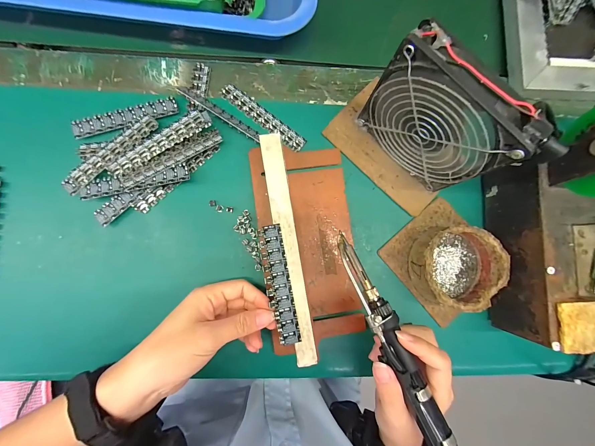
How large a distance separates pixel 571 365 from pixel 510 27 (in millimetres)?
405

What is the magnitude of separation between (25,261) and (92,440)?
0.193 meters

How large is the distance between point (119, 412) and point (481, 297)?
0.322 metres

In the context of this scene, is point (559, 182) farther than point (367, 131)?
No

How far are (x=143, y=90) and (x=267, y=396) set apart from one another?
360 millimetres

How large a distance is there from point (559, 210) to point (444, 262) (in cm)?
10.4

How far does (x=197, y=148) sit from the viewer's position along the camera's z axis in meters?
0.267

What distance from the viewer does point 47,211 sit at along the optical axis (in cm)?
26.2

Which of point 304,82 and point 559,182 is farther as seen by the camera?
point 304,82

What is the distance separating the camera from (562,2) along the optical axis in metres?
0.317

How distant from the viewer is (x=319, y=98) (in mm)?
297

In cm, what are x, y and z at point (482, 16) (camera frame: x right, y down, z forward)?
(24.1, -27.0, 33.1)

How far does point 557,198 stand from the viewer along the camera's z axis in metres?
0.226

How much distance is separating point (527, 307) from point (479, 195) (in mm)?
127

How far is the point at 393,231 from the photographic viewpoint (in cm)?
28.6

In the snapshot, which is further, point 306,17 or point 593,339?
point 306,17

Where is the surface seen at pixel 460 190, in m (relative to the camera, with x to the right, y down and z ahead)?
(0.203, -0.041, 0.316)

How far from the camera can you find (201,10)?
259 millimetres

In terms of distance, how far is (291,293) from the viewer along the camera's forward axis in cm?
23.4

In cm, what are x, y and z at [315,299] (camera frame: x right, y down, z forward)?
(1.9, 8.1, 26.9)

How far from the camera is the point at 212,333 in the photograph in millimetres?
201
